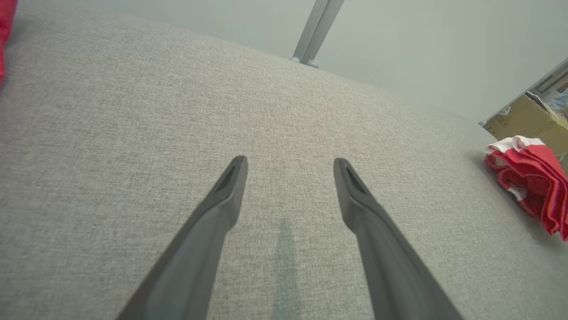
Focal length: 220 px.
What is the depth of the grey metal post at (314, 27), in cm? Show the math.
True span ≈ 6.3 cm
Edges: (305, 24), (327, 33)
Apparent span = √((327 - 305)² + (33 - 24)²) = 24 px
Depth = focal length · true span / apparent span = 220 · 6.3 / 24 = 57.8 cm
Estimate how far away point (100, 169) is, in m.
0.115
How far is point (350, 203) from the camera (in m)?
0.078
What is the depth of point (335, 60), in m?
0.628
